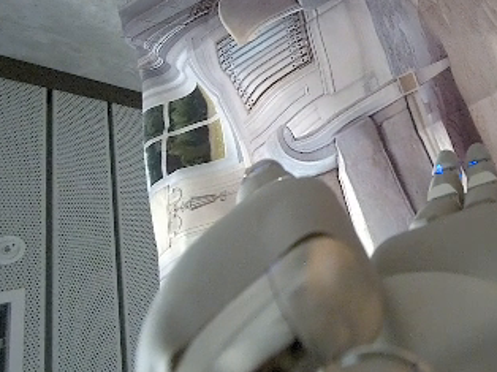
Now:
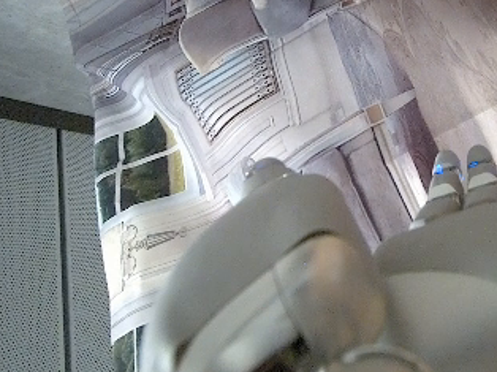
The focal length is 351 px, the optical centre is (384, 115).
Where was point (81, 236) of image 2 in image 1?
[132, 197]
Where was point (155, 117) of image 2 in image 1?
[197, 88]
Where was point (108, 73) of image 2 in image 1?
[153, 46]
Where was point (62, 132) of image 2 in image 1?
[113, 104]
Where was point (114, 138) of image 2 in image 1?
[160, 107]
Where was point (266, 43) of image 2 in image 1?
[301, 14]
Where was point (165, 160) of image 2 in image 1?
[206, 129]
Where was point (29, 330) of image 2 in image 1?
[88, 282]
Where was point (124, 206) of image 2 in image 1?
[169, 170]
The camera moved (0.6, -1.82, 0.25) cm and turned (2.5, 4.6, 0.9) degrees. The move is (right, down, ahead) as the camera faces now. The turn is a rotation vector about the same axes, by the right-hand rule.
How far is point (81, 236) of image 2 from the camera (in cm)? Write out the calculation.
In image 1: (132, 197)
Lens distortion: small, but non-square pixels can throw off triangulation
Depth: about 122.5 cm
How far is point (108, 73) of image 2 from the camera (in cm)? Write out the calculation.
In image 1: (153, 46)
Lens distortion: small, but non-square pixels can throw off triangulation
Depth: about 72.6 cm
